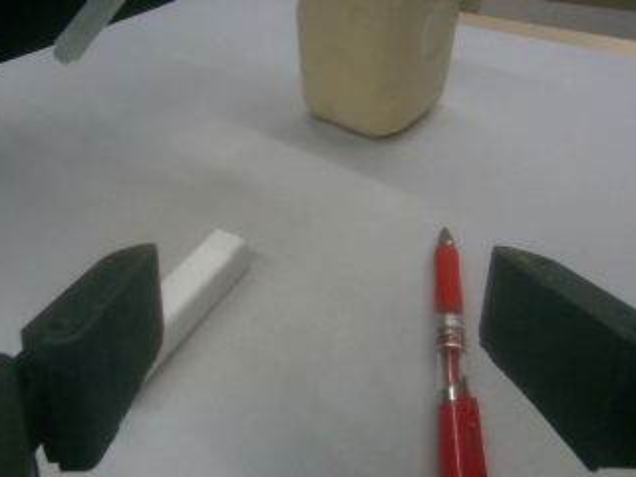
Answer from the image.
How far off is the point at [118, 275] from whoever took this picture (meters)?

~0.076 meters

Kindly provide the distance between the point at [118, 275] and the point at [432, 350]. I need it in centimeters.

~14.3 centimeters

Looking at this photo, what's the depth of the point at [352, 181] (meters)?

~0.269 meters

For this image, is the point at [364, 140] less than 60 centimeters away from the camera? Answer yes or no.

yes

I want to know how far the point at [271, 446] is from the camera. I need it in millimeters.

~157 millimeters

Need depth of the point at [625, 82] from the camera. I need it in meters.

~0.347 meters

